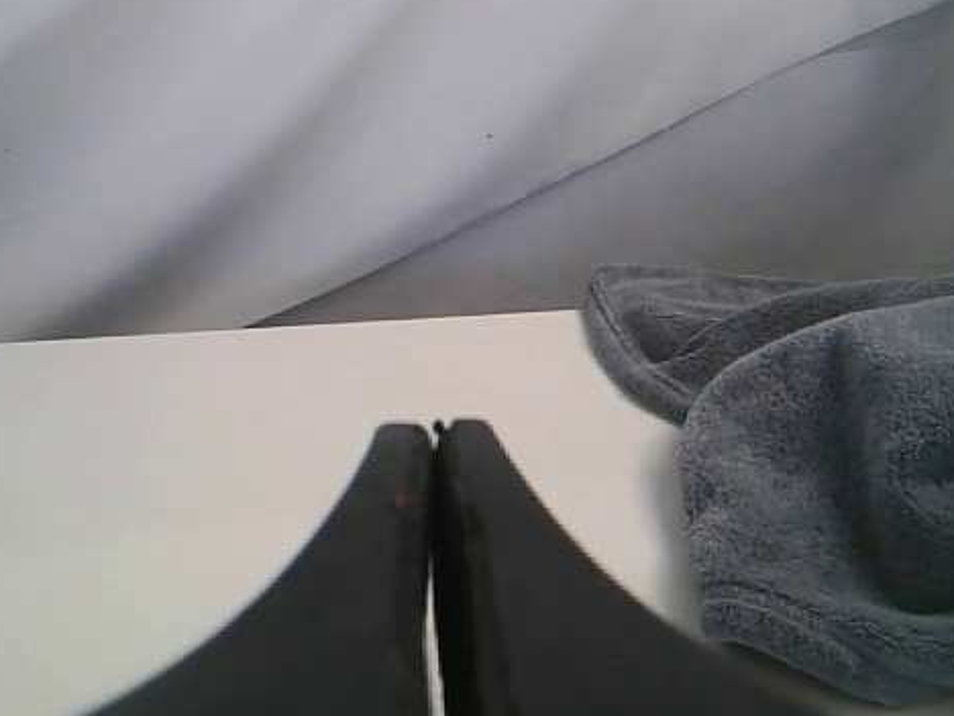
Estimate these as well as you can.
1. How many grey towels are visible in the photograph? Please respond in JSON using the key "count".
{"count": 1}
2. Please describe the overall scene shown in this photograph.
A crumpled grey cloth with a fuzzy texture rests on the right side of a plain white surface. Dark gripper fingers extend into view from the bottom of the image, and a pale, draped material forms the background.
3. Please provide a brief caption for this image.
Gripper facing a crumpled grey towel
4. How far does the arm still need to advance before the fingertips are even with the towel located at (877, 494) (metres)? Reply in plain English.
Still 0.152 metres.
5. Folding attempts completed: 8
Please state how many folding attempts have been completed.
8 folding attempts
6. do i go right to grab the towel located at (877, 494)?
Yes.
